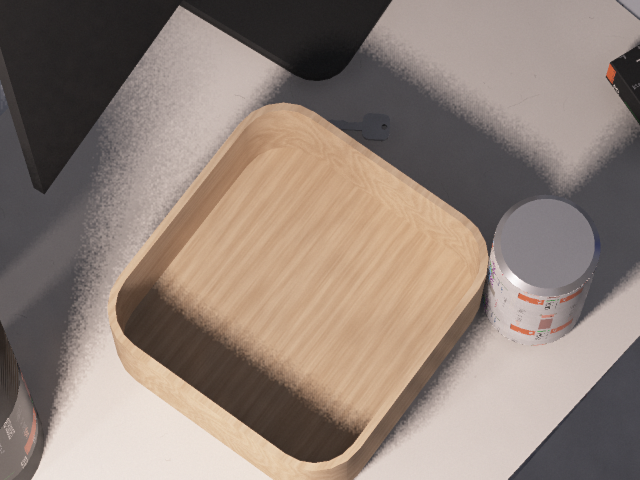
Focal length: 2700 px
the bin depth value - 1.78 meters
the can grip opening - 0.06 meters
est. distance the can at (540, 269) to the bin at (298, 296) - 0.19 meters
